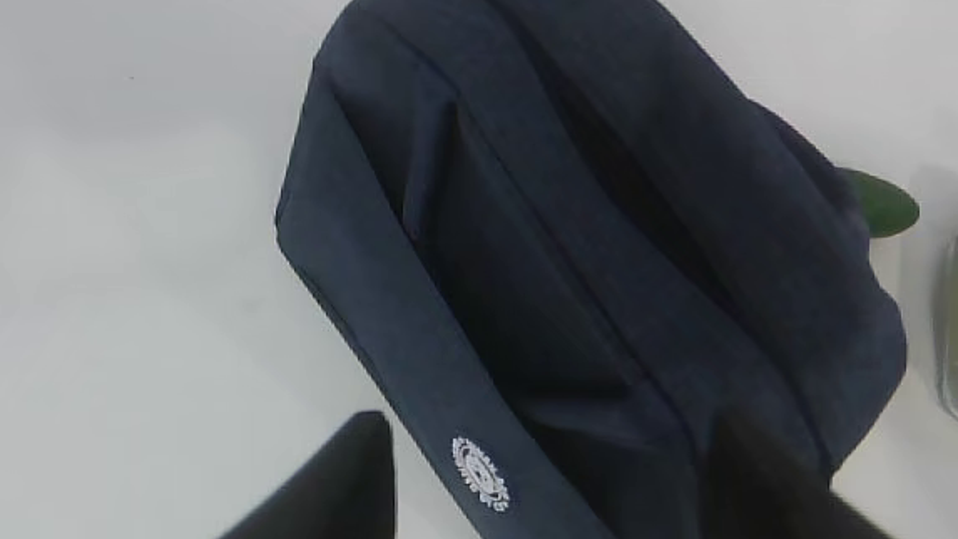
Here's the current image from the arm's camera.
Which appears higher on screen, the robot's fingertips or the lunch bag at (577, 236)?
the lunch bag at (577, 236)
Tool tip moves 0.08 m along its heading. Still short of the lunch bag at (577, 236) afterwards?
yes
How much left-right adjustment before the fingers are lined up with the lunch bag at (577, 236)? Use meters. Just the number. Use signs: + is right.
0.009
